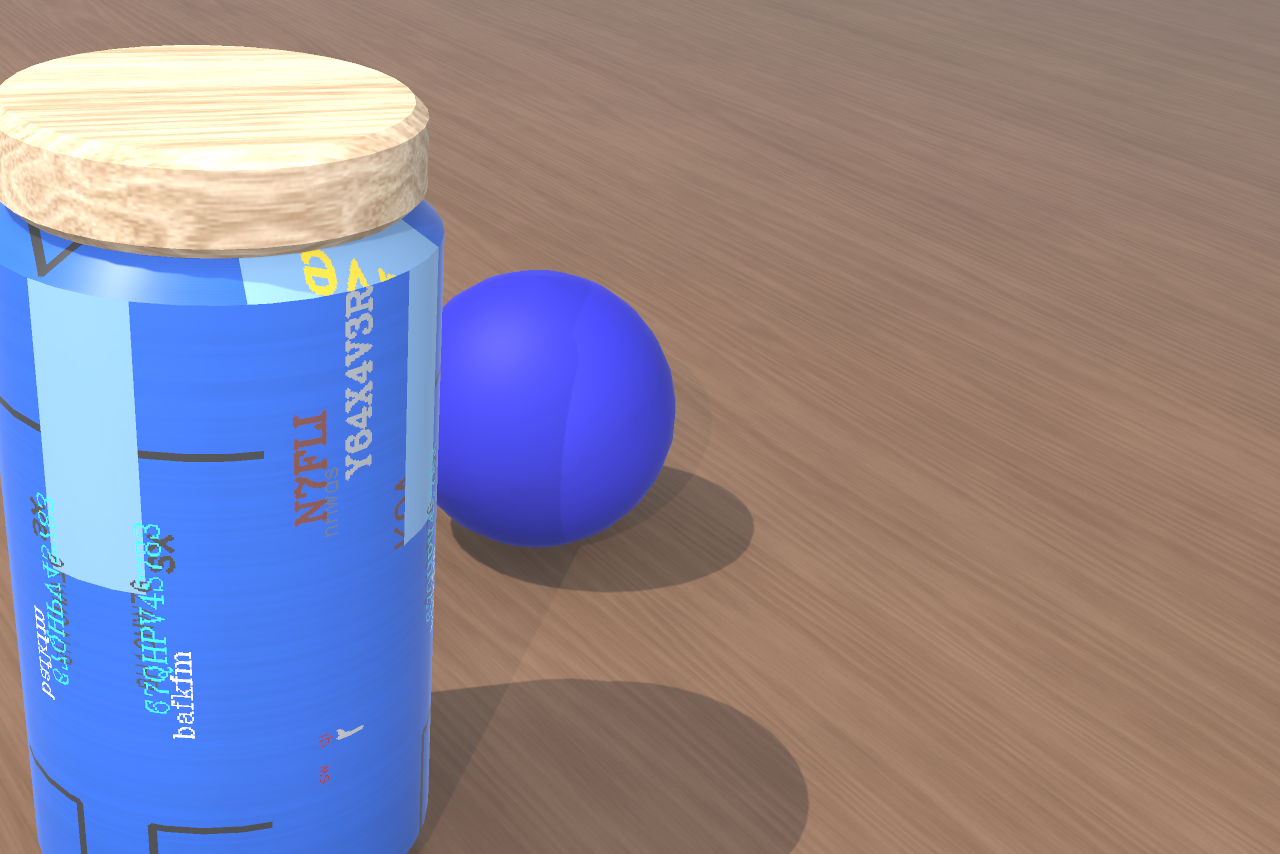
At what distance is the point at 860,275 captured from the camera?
23.41 inches

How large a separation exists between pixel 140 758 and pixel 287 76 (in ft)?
0.354

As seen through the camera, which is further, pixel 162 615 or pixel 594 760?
pixel 594 760

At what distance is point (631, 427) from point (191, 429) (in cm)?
15.5

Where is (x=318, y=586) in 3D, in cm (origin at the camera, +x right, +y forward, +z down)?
(-4.8, 24.4, 2.4)

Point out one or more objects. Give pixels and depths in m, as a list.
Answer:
- ball [548,408]: 0.359 m

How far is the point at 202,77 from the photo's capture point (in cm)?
24.7

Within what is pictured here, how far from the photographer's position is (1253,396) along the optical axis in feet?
1.710

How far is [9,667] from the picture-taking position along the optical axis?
33.7cm

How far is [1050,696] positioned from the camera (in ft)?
1.175

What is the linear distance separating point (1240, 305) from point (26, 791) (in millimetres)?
461

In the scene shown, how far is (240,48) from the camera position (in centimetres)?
26.5

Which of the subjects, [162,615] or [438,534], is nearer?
[162,615]

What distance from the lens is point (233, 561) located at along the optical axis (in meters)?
0.236

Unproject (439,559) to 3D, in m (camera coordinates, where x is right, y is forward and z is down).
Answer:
(-0.048, 0.390, 0.032)

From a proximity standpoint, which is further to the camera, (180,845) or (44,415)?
(180,845)

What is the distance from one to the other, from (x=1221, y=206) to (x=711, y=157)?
0.737ft

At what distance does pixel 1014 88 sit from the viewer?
884 millimetres
